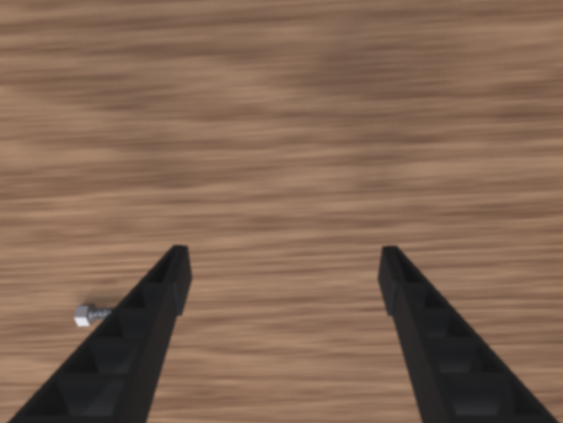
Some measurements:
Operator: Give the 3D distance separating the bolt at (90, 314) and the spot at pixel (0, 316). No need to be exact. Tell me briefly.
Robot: Approximately 0.05 meters.
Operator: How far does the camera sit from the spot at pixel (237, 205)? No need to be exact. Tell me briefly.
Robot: Roughly 0.17 meters.
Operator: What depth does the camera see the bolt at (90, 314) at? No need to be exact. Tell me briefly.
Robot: 0.20 meters, roughly.
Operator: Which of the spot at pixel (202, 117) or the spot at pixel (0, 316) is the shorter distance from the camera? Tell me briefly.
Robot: Pretty sure it's the spot at pixel (202, 117).
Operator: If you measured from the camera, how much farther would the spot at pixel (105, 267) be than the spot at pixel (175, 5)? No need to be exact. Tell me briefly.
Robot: Something like 0.06 meters.
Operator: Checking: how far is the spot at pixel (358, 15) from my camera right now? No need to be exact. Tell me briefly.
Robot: Depth: 0.13 meters.
